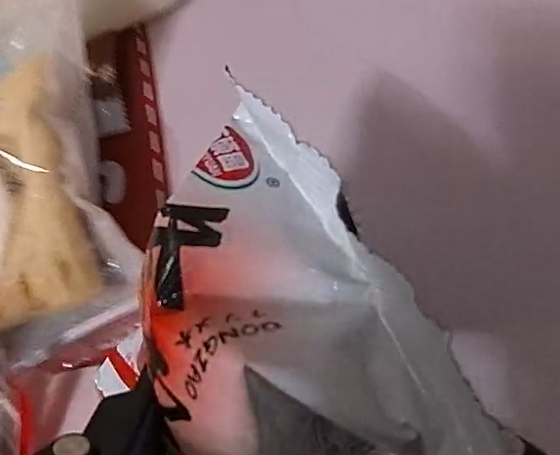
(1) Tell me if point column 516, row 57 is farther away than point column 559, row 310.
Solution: Yep.
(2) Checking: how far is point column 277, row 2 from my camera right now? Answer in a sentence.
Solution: Point column 277, row 2 is at a depth of 0.205 m.
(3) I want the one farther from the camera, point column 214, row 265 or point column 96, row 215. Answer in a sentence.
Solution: Given point column 214, row 265 and point column 96, row 215, the farther one from the lens is point column 96, row 215.
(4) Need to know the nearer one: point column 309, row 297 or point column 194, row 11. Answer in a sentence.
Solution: When point column 309, row 297 and point column 194, row 11 are compared by distance to the camera, the closer is point column 309, row 297.
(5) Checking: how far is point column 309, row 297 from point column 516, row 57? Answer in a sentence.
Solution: The segment joining point column 309, row 297 and point column 516, row 57 has a length of 0.146 m.
